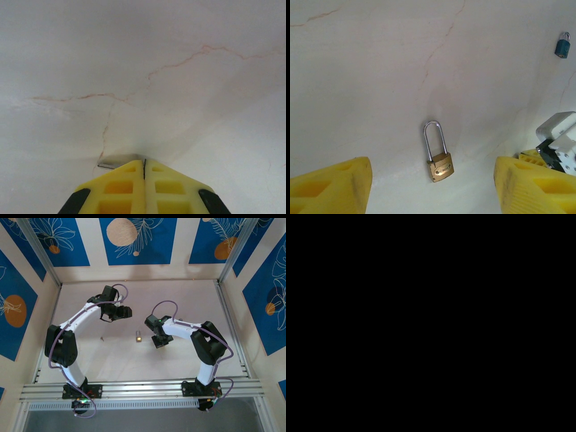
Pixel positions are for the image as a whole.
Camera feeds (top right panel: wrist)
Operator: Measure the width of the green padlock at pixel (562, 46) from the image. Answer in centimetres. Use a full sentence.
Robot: From the image, the width of the green padlock at pixel (562, 46) is estimated at 2.3 cm.
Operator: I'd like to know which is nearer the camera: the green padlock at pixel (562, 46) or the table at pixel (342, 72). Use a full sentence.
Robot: Checking the green padlock at pixel (562, 46) against the table at pixel (342, 72), the one with less depth is the table.
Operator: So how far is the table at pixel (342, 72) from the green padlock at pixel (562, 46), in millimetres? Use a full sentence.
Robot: As the crow flies, the table at pixel (342, 72) to the green padlock at pixel (562, 46) is 334 mm.
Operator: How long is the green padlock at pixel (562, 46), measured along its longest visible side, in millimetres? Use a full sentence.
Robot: The longest visible dimension of the green padlock at pixel (562, 46) is 45 mm.
